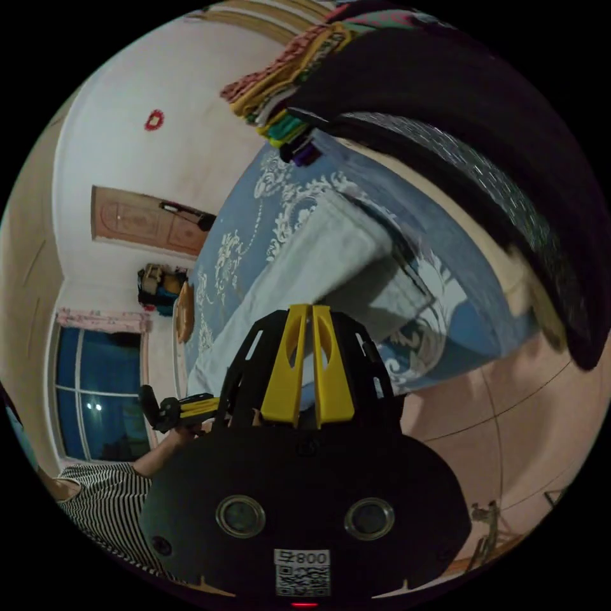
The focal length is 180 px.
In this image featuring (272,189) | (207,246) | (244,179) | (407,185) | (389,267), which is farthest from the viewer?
(207,246)

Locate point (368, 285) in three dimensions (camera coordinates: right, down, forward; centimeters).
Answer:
(9.7, -4.4, 28.3)

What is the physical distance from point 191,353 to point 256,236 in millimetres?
1191

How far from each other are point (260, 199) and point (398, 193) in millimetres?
658

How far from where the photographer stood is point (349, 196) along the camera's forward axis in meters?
0.35

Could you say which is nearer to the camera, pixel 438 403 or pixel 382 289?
pixel 382 289

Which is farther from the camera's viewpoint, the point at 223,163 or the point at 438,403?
the point at 223,163

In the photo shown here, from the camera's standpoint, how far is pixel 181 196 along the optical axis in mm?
2243

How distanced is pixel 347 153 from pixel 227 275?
2.439 feet

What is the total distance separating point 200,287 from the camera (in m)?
1.23

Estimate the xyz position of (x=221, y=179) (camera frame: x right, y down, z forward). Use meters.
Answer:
(-1.446, -2.198, 2.279)

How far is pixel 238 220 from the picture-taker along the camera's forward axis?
79.8 centimetres

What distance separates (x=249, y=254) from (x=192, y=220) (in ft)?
10.82

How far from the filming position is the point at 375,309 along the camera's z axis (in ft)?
0.92

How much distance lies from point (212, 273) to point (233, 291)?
0.41 metres

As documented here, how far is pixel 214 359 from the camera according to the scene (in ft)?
2.32

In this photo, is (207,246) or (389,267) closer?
(389,267)

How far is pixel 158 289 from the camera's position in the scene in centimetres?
314.8

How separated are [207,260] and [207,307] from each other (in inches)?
15.11

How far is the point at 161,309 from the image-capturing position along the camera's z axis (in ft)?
11.08

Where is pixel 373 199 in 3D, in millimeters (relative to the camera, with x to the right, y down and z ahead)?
(126, -223, 301)

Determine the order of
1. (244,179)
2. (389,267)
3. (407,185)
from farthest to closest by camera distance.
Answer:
1. (244,179)
2. (389,267)
3. (407,185)

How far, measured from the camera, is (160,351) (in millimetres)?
3198
